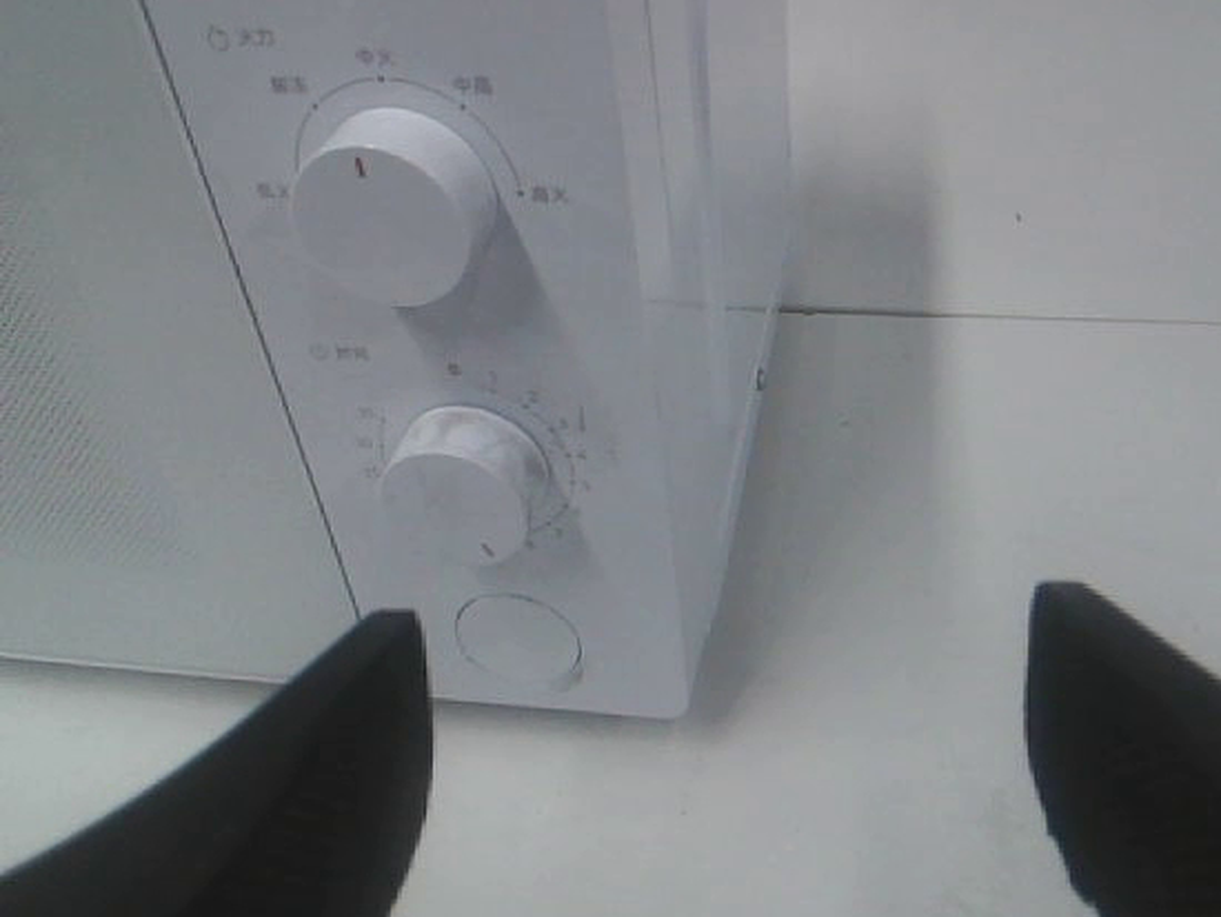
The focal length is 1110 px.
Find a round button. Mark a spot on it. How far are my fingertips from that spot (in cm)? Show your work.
Where the fingertips would meet: pixel (712, 672), depth ≈ 12.0 cm
Round button: pixel (516, 640), depth ≈ 30.5 cm
Ahead = object depth - fingertip depth = 30.5 - 12.0 = 18.5 cm
Right of the fingertips ≈ -5.4 cm
Down from the fingertips ≈ 3.9 cm
Straight-line distance = sqrt(ahead^2 + right^2 + down^2) = sqrt(18.5^2 + (-5.4)^2 + 3.9^2) = 19.7 cm
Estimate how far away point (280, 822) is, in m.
0.082
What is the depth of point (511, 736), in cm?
32.8
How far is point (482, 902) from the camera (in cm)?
28.2
